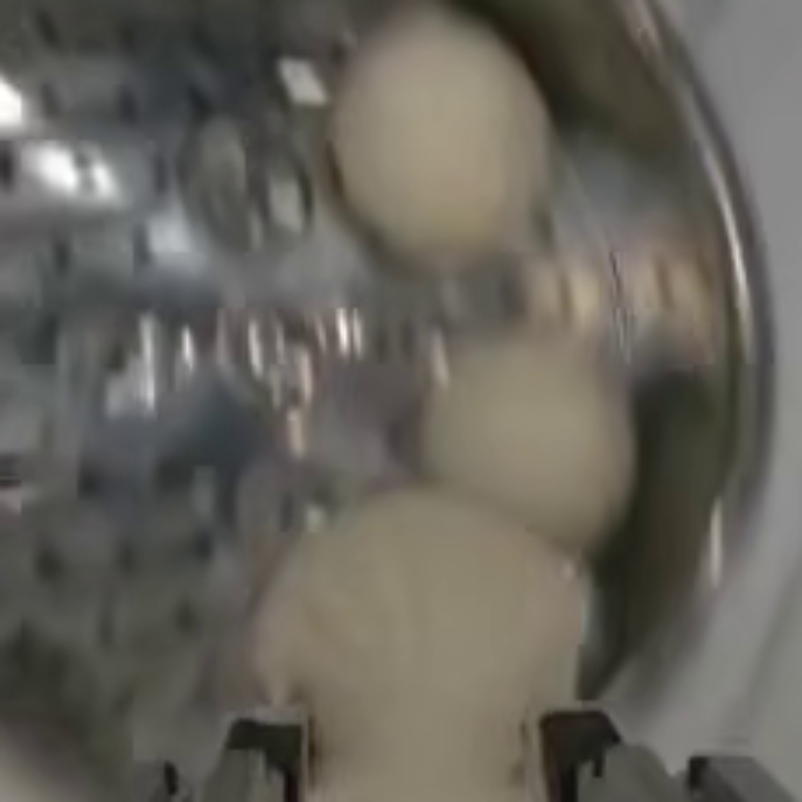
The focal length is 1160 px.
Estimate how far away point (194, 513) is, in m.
0.363
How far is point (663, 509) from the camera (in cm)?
37.3
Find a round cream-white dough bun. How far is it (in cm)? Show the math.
Position in the image: (439, 110)
Edge pixels: (387, 246), (493, 33)
Apparent size = √((493 − 387)² + (246 − 33)²) = 238 px
Actual size ≈ 7.8 cm
Distance from the camera = focal length × actual size ÷ apparent size = 1160 × 7.8 ÷ 238 = 38.0 cm
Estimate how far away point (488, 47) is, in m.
0.382
